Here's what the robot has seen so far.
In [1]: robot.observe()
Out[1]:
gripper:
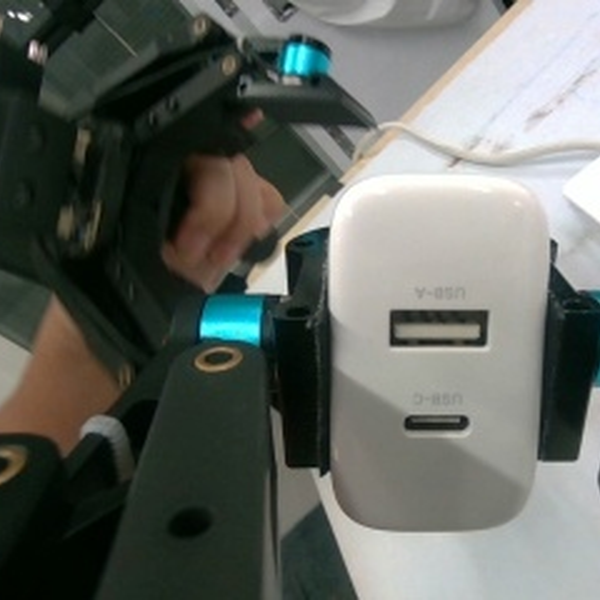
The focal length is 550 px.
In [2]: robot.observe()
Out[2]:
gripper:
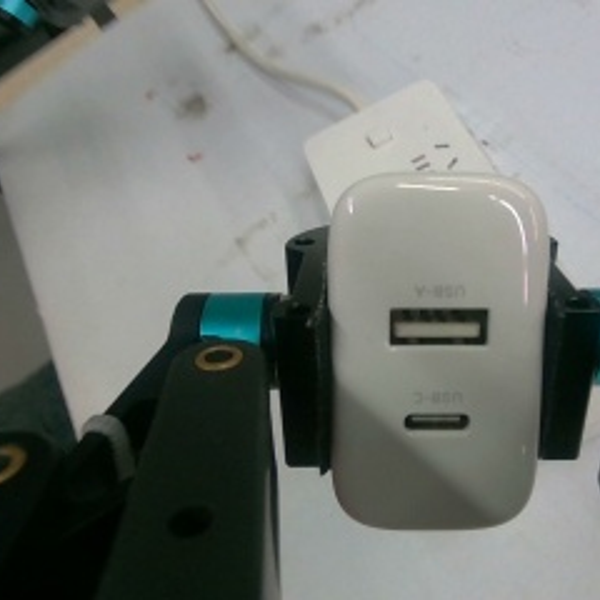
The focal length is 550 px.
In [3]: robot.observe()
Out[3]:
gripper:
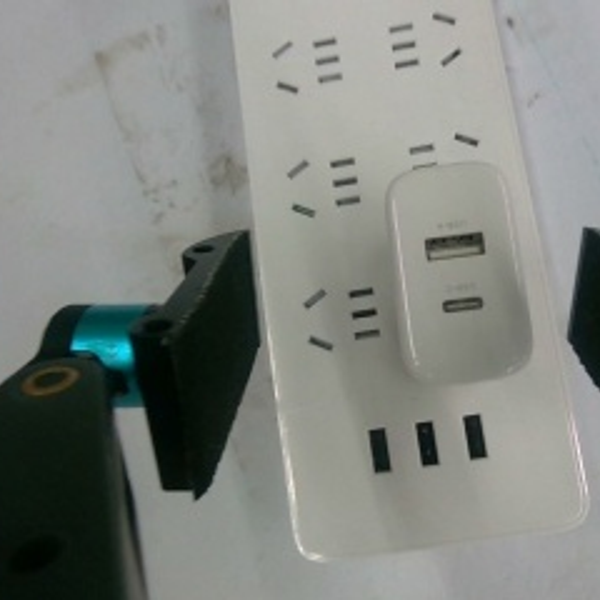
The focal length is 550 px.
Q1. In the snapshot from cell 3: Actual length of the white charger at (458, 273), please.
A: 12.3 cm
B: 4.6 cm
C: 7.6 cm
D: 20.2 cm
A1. B

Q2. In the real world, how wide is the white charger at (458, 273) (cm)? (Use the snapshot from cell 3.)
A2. 2.5 cm.

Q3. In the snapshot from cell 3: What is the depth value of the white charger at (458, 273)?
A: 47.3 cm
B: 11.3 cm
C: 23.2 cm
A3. B

